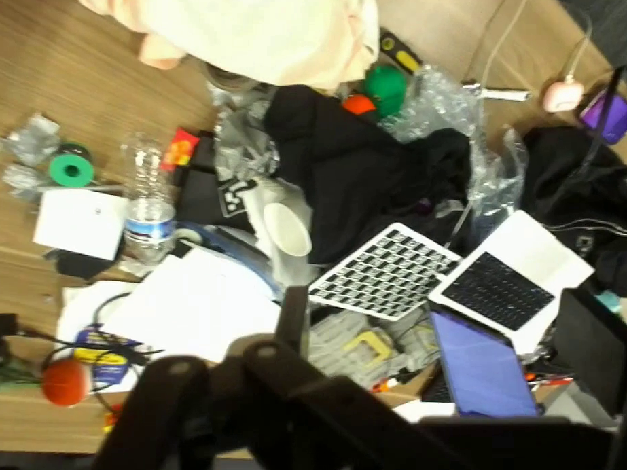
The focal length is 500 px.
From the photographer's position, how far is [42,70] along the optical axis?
596 mm

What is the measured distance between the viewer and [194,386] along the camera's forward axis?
106mm

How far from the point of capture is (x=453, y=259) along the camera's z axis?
0.82m

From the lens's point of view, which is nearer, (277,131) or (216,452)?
(216,452)

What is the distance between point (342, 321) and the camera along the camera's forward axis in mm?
919

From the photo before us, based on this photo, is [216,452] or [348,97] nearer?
[216,452]

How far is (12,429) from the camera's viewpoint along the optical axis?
959 millimetres

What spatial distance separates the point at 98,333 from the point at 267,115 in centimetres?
49.3

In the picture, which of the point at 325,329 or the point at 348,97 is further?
the point at 325,329

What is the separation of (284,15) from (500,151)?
0.48 meters

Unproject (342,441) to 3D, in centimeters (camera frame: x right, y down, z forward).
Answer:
(0.5, 3.4, 8.1)

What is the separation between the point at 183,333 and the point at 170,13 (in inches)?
22.35

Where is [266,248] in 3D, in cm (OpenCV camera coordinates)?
(-7.1, 2.0, 76.6)

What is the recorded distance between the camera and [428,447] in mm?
76

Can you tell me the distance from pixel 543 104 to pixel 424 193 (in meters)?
0.34

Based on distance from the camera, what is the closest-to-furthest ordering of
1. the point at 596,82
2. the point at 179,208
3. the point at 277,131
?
the point at 277,131 < the point at 179,208 < the point at 596,82

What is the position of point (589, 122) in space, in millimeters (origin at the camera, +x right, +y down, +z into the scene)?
(493, -201, 864)

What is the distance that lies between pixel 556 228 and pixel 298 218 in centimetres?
50.7

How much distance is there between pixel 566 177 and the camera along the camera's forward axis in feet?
2.79

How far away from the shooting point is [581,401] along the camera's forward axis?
239.9cm

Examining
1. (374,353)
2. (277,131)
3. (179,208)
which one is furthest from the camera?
(374,353)

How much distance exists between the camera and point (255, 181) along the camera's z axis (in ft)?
2.39

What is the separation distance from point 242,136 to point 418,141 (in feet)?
0.79
